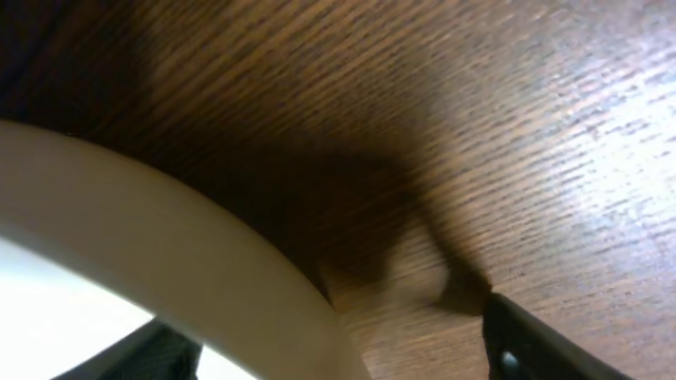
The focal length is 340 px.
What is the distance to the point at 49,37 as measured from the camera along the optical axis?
7.8 centimetres

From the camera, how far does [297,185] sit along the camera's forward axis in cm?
8.8

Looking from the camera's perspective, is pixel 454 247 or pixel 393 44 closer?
pixel 393 44

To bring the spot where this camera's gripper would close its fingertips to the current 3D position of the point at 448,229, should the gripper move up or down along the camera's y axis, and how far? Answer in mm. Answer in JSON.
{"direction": "up", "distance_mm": 24}

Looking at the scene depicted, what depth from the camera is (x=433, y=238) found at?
91mm

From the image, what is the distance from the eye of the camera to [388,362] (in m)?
0.118

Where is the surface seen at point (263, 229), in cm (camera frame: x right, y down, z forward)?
(-2.0, 1.2, 9.7)

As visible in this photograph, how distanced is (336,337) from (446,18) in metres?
0.072

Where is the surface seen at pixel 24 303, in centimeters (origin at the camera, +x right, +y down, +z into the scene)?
(-11.0, 4.1, 12.1)

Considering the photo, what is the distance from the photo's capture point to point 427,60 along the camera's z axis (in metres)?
0.070

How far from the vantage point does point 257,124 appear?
0.082 meters

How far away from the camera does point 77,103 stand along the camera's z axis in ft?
0.280

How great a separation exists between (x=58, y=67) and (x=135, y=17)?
2.5 centimetres

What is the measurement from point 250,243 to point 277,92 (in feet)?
0.112

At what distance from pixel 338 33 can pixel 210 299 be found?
0.056m

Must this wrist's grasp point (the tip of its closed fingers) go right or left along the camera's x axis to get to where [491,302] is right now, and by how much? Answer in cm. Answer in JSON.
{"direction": "right", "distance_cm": 4.1}

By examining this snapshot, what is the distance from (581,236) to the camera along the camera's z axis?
8.5cm

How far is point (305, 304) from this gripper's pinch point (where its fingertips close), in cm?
2.2

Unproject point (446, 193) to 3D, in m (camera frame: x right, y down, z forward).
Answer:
(0.027, 0.001, 0.084)

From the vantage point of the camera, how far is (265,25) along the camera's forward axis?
71 millimetres

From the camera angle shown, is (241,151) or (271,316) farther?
(241,151)

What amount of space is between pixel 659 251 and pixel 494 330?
45 mm

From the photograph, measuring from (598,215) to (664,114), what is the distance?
2.5 cm

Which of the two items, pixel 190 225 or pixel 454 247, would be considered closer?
pixel 190 225

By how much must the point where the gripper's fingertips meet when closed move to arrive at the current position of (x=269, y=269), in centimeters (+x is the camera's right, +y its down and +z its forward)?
(-1.4, -1.8, -2.2)
